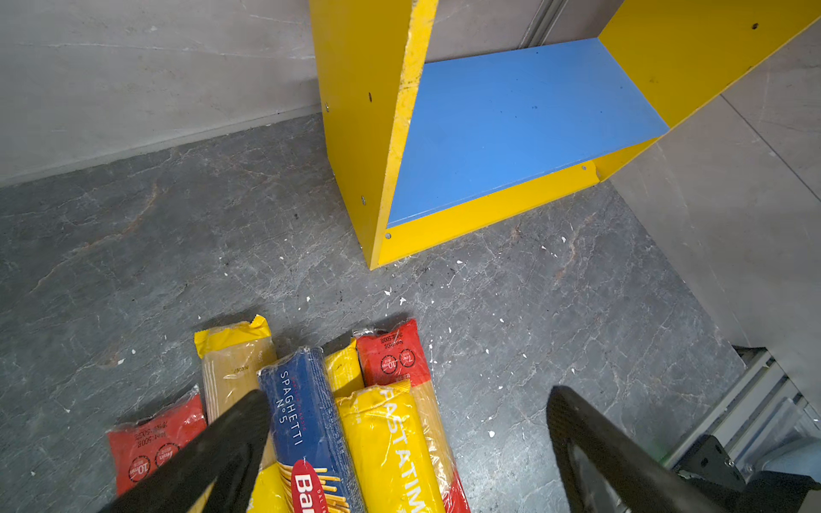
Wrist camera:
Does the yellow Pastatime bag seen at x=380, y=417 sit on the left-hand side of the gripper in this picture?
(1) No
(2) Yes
(2) Yes
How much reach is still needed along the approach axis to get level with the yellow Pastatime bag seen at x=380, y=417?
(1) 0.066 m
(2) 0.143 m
(2) 0.143 m
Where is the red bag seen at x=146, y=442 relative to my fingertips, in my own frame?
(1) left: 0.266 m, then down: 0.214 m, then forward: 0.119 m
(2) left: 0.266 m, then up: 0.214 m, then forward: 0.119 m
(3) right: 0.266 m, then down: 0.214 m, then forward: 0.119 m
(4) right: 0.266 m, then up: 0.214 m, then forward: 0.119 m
(1) left: 0.266 m, then down: 0.214 m, then forward: 0.119 m
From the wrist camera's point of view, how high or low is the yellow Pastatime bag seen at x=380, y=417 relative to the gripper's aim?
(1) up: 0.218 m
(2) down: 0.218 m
(2) down: 0.218 m
